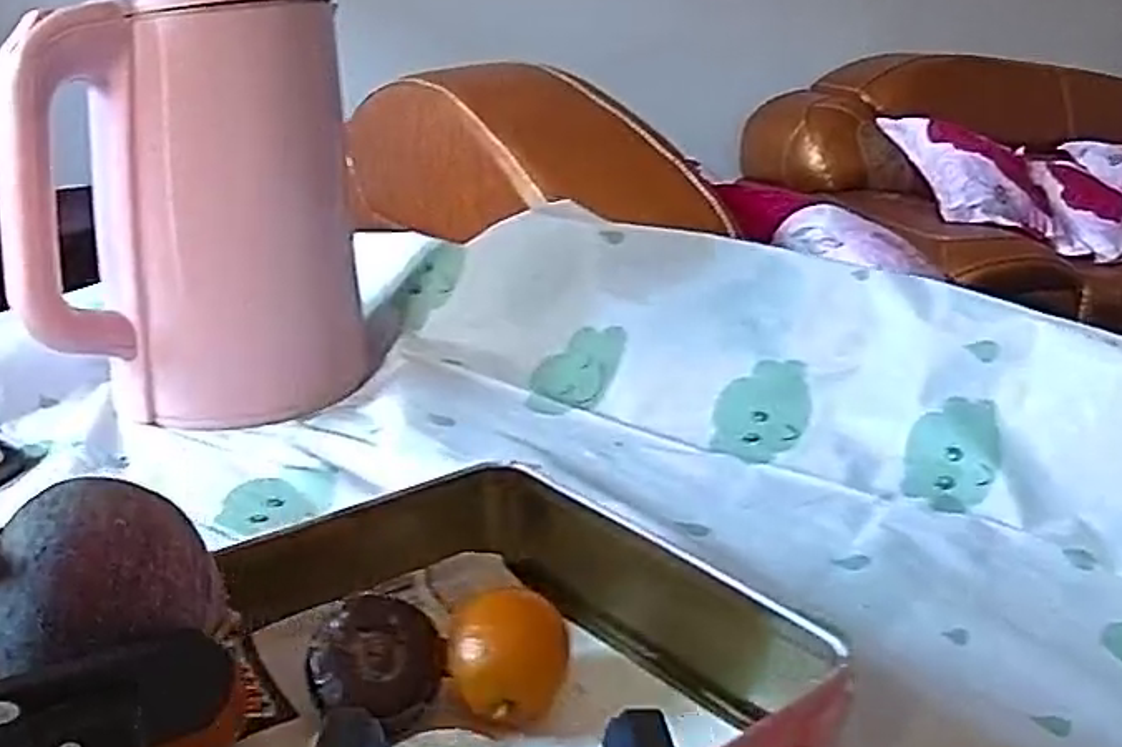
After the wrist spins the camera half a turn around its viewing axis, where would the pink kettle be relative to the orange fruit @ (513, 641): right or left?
Right.
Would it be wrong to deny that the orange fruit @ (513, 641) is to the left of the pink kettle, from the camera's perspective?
No.
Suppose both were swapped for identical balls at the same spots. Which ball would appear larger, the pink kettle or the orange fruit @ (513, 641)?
The orange fruit.
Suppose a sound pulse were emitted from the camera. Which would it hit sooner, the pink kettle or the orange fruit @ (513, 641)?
The orange fruit.
